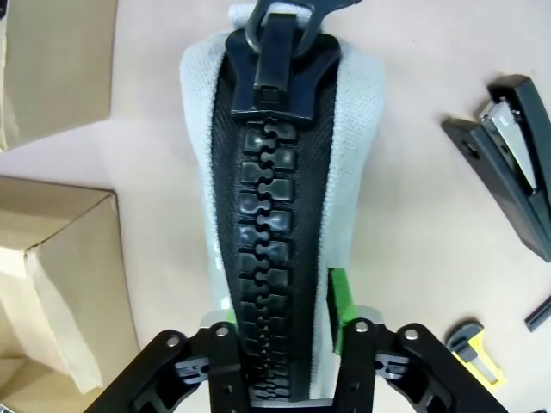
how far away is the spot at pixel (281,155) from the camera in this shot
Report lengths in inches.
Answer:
Roughly 3.6 in from the viewpoint.
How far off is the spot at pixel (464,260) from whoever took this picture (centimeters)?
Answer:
Its depth is about 18.5 cm.
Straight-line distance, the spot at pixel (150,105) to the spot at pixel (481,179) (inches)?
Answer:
Close to 7.8 in.
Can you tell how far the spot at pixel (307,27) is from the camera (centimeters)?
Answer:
Depth: 9.4 cm.
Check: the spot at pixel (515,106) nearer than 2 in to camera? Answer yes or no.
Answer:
No.
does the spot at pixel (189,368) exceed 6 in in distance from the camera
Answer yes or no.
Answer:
No.
